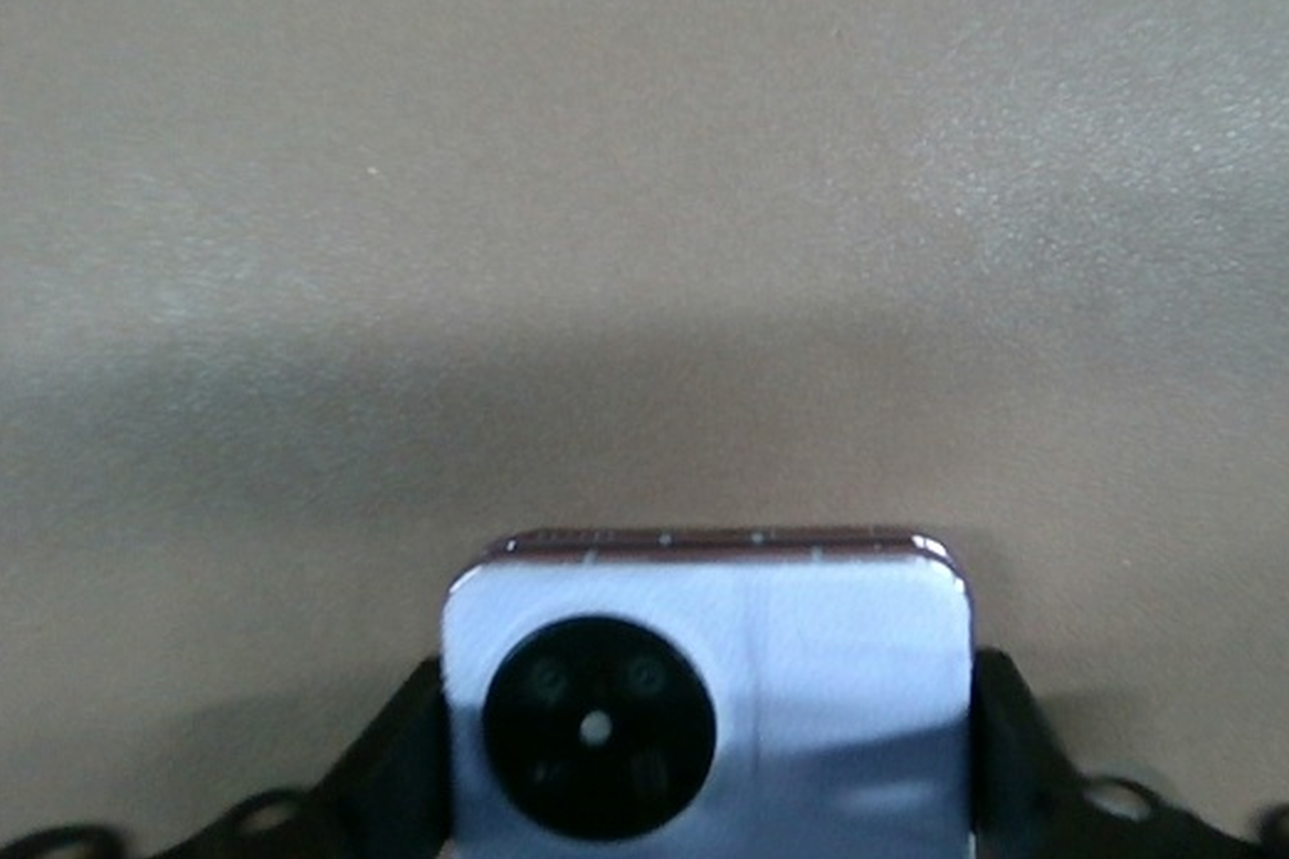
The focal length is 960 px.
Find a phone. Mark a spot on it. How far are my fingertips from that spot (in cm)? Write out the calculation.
Where the fingertips would meet: at (718, 677), depth ≈ 16.4 cm
Phone: at (712, 722), depth ≈ 12.6 cm
Ahead = object depth − fingertip depth = 12.6 − 16.4 = -3.8 cm
Right of the fingertips ≈ 0.2 cm
Down from the fingertips ≈ -0.8 cm
Straight-line distance = √(ahead² + right² + down²) = √((-3.8)² + 0.2² + (-0.8)²) = 3.9 cm
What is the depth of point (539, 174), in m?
0.139
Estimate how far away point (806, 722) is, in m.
0.127
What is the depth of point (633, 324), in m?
0.140
